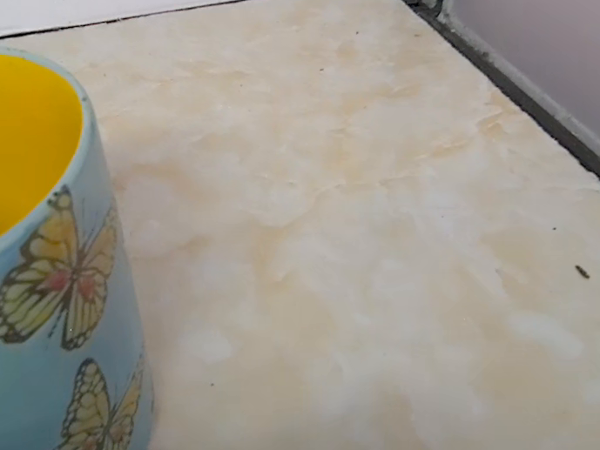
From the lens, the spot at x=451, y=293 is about 24.9 centimeters away.
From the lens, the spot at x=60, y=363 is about 12.0 centimeters away.
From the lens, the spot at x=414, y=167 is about 30.2 centimeters away.
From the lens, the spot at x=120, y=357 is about 14.7 centimeters away.
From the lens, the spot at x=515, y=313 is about 24.4 centimeters away.
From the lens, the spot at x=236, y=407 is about 20.8 centimeters away.
